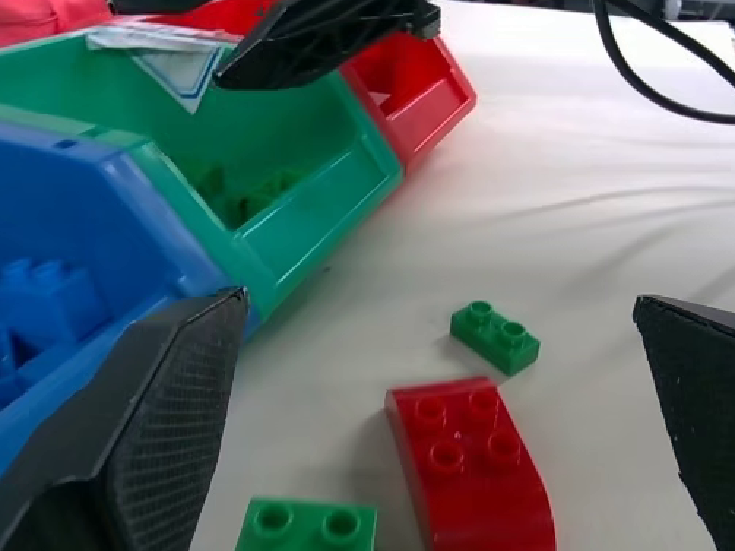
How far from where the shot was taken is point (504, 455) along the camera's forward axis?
144mm

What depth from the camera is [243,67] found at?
8.02 inches

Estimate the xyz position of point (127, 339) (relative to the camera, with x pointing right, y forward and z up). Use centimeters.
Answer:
(-3.1, 7.7, -0.8)

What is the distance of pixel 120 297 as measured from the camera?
0.596ft

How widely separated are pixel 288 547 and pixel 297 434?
0.052 m

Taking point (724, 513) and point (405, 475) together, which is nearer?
point (724, 513)

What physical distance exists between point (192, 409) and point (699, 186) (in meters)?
0.320

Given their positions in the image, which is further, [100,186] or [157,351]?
[100,186]

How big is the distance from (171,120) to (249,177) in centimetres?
4.9

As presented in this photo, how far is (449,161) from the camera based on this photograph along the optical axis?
0.342 m

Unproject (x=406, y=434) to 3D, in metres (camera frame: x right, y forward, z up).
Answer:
(0.011, 0.156, -0.043)

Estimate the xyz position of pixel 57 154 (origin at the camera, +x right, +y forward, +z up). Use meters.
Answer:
(-0.085, 0.163, 0.034)

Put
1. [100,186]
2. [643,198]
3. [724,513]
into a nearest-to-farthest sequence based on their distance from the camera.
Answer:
[724,513] → [100,186] → [643,198]

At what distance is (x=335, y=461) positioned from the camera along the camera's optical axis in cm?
17.2

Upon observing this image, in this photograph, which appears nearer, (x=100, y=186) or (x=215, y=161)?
(x=100, y=186)

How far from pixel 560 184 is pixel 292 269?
184 mm

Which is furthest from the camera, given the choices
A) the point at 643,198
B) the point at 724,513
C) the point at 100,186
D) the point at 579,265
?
the point at 643,198

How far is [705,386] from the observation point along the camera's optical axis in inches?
3.07

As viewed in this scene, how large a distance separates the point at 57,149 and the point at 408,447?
0.127m

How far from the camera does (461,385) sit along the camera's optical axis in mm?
172

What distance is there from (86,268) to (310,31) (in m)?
0.108

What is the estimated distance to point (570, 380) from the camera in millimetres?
197

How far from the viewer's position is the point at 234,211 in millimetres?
269
